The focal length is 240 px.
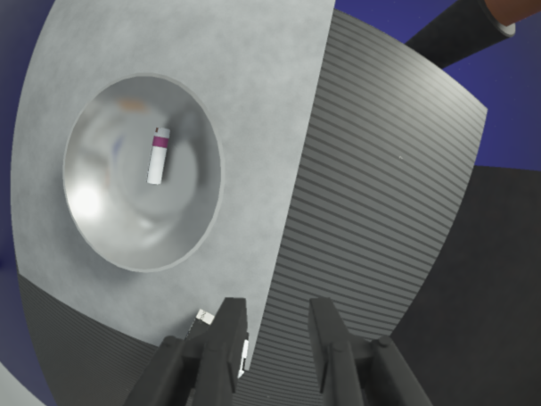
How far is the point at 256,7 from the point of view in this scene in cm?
18.5

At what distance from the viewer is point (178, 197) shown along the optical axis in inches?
8.40

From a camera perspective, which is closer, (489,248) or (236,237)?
(236,237)

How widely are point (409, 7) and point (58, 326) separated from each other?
5.738 feet

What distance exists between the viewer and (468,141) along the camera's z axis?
0.202 meters

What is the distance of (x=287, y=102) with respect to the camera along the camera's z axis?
0.664 ft

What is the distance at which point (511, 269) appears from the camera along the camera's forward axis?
0.236 metres

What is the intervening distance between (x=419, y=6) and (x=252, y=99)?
1.418 meters

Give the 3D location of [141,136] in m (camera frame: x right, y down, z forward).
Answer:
(-0.125, -0.064, 0.205)

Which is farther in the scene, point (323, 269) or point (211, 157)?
point (323, 269)

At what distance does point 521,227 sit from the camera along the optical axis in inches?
9.38

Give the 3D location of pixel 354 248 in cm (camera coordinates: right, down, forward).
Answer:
(8.2, 4.4, 22.4)

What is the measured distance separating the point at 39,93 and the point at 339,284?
1.484ft

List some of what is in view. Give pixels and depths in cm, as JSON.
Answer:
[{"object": "battery", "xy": [158, 155], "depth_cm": 19.3}, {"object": "bowl", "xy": [119, 166], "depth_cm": 20.9}]

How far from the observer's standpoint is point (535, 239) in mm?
204

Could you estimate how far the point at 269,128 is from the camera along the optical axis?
8.13 inches

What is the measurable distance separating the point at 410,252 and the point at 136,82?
1.008ft
